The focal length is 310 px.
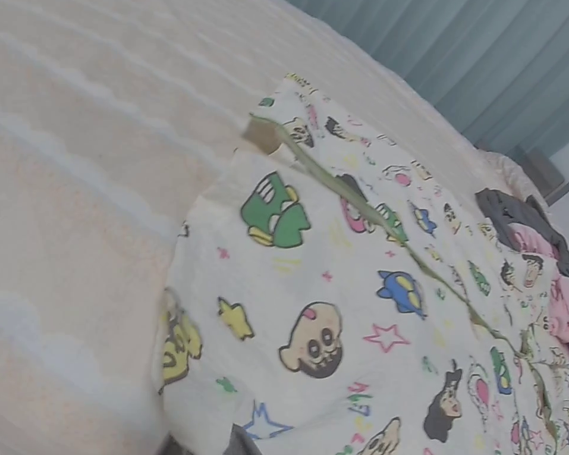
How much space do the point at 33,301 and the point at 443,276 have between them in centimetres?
32.3

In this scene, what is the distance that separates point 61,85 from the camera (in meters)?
0.172

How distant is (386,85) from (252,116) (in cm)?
73.7

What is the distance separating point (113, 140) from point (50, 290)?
0.106 metres

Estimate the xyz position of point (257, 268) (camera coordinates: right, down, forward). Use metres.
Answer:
(-0.014, 0.021, 0.159)

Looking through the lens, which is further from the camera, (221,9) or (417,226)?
(221,9)

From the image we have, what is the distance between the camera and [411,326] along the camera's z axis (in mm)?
208

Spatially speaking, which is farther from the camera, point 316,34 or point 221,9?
point 316,34

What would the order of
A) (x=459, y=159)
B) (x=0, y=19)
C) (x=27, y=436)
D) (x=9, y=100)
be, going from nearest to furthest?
(x=27, y=436), (x=9, y=100), (x=0, y=19), (x=459, y=159)

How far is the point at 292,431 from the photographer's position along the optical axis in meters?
0.118

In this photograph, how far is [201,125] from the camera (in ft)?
0.748

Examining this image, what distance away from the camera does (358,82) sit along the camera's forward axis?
2.162 ft

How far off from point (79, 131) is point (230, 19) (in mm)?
463

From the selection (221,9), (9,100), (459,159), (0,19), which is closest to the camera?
(9,100)

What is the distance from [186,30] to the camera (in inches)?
13.96

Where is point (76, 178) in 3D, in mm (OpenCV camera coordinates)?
(-103, -28, 133)

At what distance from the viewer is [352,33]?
142.2cm

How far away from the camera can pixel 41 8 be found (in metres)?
0.232

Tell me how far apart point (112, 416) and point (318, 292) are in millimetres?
124

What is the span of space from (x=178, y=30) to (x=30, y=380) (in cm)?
40.4

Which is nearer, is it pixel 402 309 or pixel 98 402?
pixel 98 402

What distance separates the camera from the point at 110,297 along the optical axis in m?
0.110

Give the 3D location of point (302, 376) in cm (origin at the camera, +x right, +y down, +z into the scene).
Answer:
(1.1, 6.9, 13.7)
